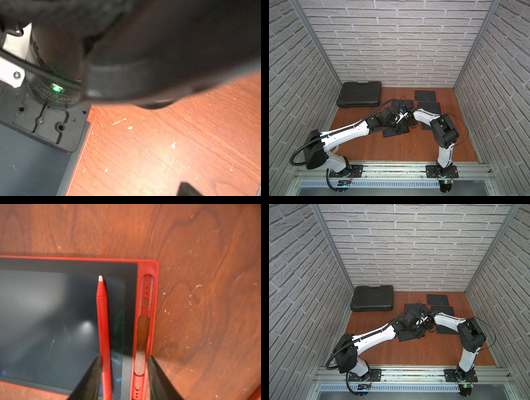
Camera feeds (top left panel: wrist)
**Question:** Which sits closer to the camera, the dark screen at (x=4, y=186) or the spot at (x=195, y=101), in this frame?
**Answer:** It's the dark screen at (x=4, y=186).

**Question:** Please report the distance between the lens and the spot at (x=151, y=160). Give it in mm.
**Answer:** The spot at (x=151, y=160) sits about 277 millimeters away.

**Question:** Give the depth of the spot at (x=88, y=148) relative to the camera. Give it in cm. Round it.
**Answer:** Maybe 26 centimeters.

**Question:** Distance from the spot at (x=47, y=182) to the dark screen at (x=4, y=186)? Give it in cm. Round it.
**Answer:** 5 centimeters or so.

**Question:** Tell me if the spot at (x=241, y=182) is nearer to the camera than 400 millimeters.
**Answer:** yep

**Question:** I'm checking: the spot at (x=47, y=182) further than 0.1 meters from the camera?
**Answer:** yep

